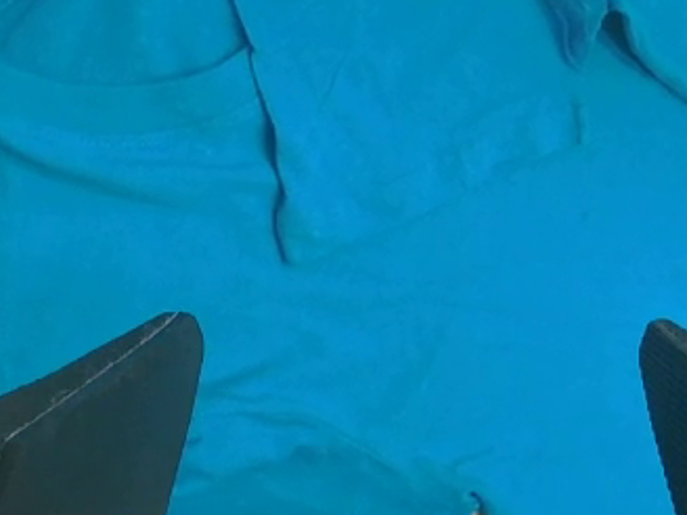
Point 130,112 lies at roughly 28.4 centimetres from the camera.
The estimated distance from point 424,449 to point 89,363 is 27.5 centimetres.
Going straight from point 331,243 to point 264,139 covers 5.1 centimetres.
